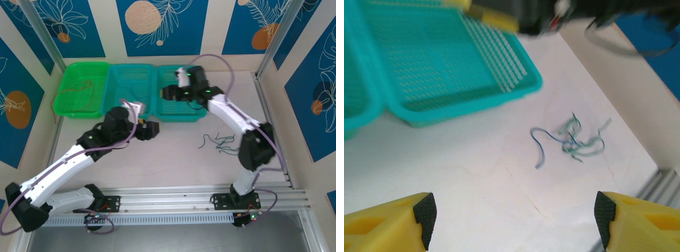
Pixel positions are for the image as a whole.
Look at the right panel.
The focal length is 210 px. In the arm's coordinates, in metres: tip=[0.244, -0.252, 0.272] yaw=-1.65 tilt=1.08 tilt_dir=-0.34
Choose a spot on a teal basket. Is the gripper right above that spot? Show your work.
Teal basket: at (465, 105)
Spot straight below the gripper: (436, 238)
Gap right in the image ≈ -0.007 m, after correcting for the viewing angle (in raw pixels, the point is right of the landing spot)
Gap up in the image ≈ 0.158 m
Image right, in the arm's axes = (cos(yaw), sin(yaw)) = (cos(-1.65), sin(-1.65)) = (-0.079, -0.997)
Image up, in the arm's axes = (-sin(yaw), cos(yaw)) = (0.997, -0.079)
Move = gap right · image right + gap up · image up = -0.007 · (-0.079, -0.997) + 0.158 · (0.997, -0.079) = (0.158, -0.006) m
Goal = tip + move = (0.244, -0.252) + (0.158, -0.006) = (0.402, -0.258) m
Length of the move = √(0.158² + (-0.006)²) = 0.158 m
Lined up (within 0.02 m)? 0.158 ≥ 0.02, so no
